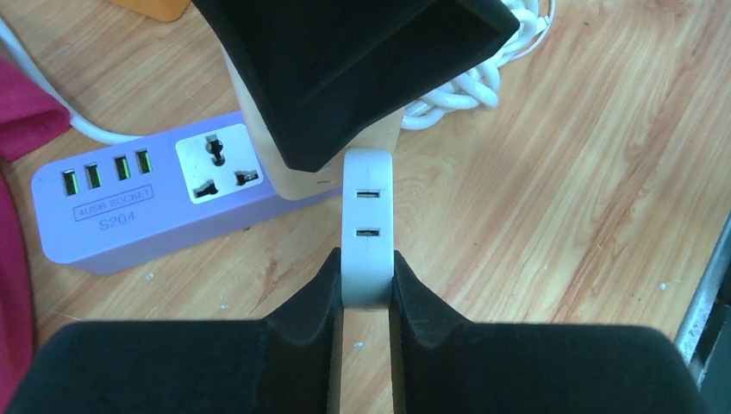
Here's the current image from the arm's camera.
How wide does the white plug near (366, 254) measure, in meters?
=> 0.016
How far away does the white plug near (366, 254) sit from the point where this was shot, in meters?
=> 0.115
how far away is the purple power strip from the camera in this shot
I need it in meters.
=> 0.163
